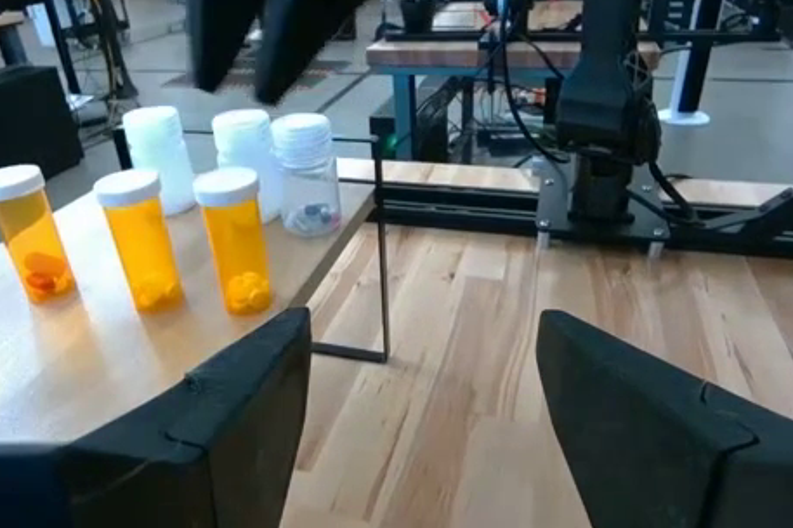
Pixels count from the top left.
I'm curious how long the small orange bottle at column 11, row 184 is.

2.5 inches

